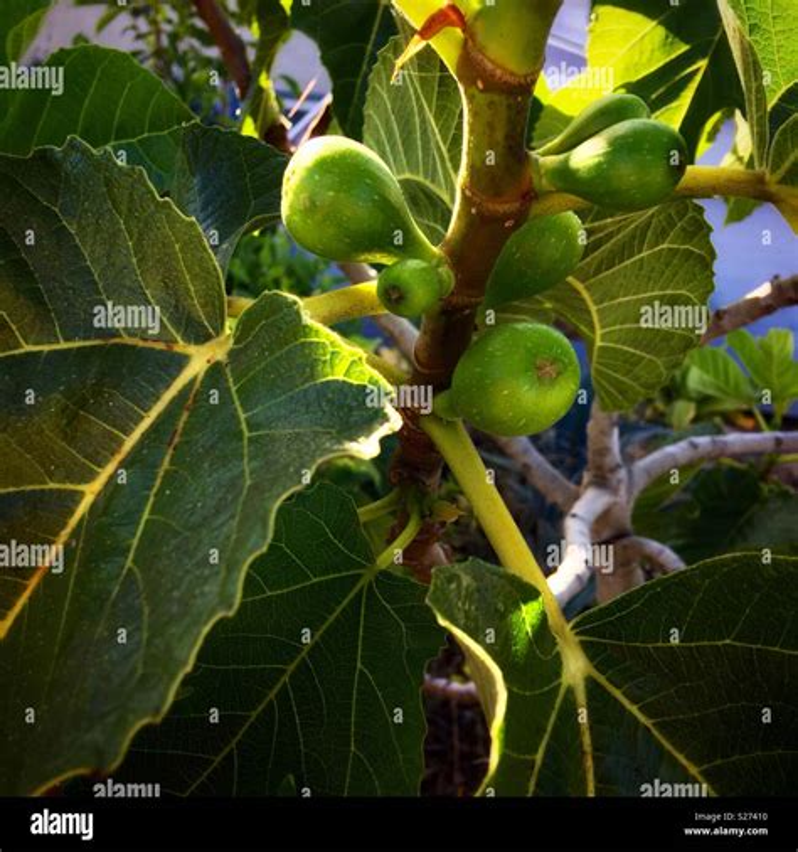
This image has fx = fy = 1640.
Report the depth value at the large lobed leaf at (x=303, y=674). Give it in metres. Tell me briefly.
The depth of the large lobed leaf at (x=303, y=674) is 0.522 m.

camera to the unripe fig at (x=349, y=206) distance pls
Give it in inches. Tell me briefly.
Seen from the camera, the unripe fig at (x=349, y=206) lies at a depth of 17.9 in.

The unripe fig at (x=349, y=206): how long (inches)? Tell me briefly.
Tip to tip, the unripe fig at (x=349, y=206) measures about 1.9 in.

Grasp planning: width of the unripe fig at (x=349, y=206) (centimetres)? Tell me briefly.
Edge to edge, the unripe fig at (x=349, y=206) spans 3.2 cm.

